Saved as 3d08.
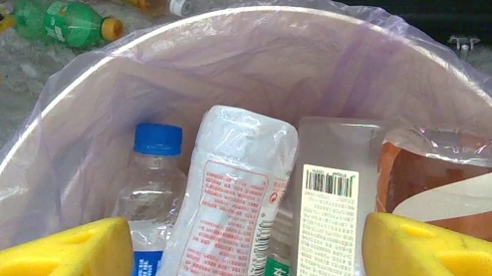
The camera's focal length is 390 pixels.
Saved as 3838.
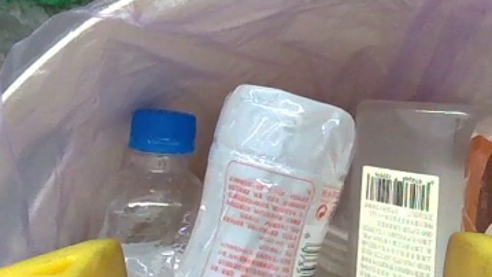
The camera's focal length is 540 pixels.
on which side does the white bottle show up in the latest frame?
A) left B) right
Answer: A)
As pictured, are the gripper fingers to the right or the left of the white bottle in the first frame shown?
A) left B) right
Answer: B)
